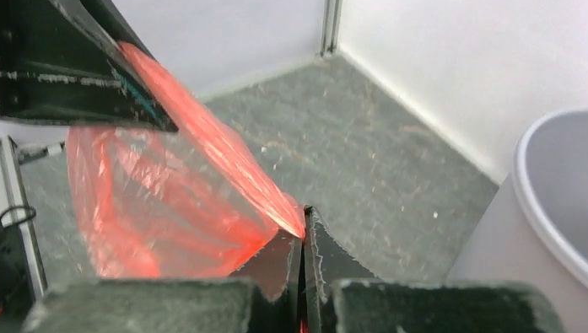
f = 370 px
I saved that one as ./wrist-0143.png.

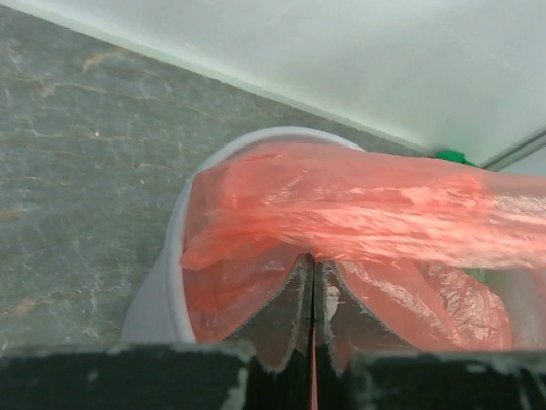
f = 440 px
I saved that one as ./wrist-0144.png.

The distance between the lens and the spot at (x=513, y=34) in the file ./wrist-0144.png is 65.3 centimeters.
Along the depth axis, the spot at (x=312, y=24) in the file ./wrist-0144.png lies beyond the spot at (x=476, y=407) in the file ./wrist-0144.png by 61.3 centimeters.
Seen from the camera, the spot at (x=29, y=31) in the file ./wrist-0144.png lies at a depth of 58.0 centimeters.
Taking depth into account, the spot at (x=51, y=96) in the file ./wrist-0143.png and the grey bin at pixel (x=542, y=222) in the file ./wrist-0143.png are 33.3 centimeters apart.
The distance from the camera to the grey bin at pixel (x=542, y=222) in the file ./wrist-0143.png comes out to 27.3 centimeters.
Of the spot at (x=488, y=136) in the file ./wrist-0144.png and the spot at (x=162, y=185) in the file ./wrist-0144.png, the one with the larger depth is the spot at (x=488, y=136) in the file ./wrist-0144.png.
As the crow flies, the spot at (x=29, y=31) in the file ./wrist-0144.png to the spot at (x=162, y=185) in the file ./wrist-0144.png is 25.0 centimeters.
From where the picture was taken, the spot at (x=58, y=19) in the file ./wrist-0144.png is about 60.6 centimeters away.
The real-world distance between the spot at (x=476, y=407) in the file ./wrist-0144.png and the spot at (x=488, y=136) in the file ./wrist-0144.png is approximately 99.1 centimeters.
